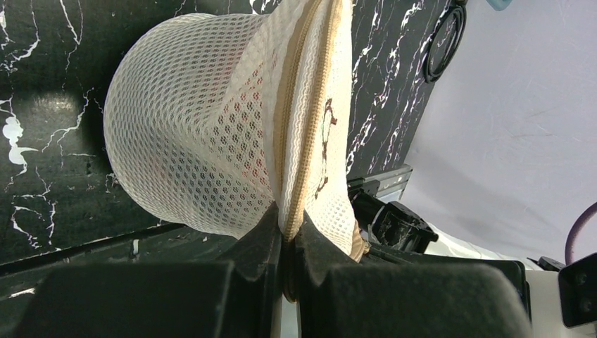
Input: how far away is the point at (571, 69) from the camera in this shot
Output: 55.3 centimetres
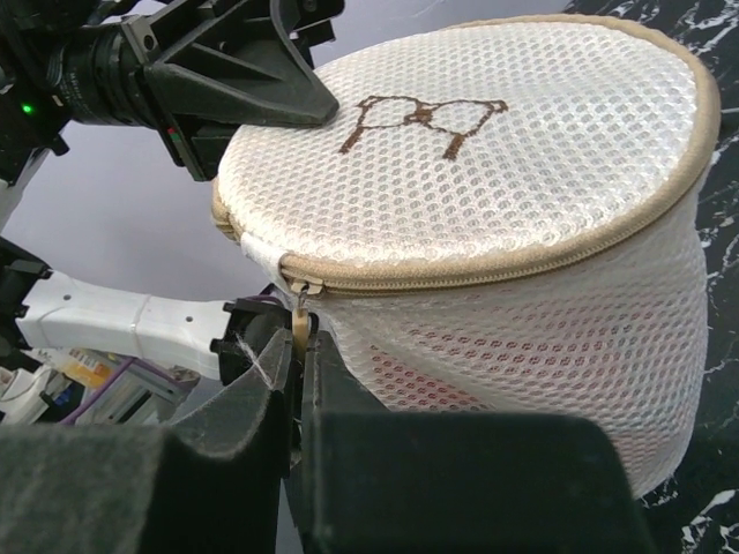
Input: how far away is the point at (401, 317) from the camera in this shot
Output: 14.1 centimetres
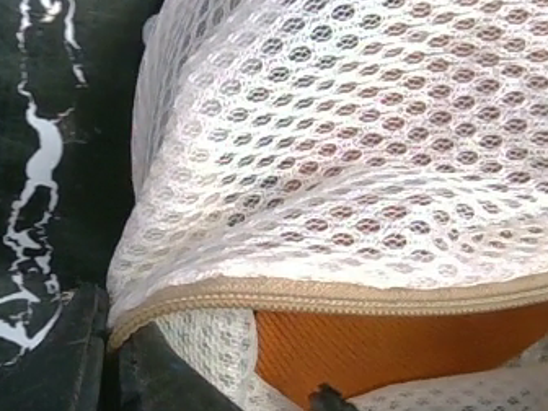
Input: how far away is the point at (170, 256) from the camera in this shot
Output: 12.2 centimetres
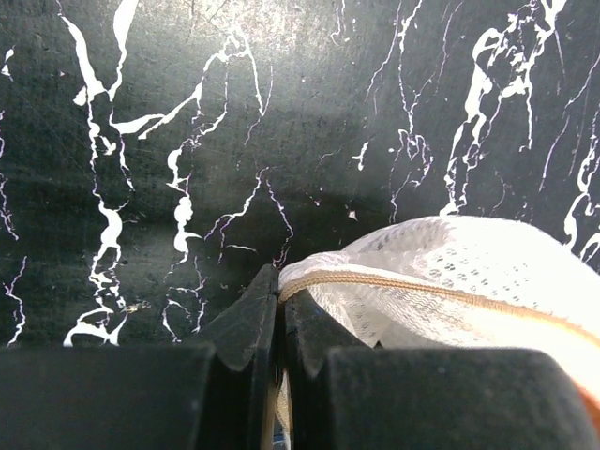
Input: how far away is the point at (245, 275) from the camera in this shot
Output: 22.5 centimetres
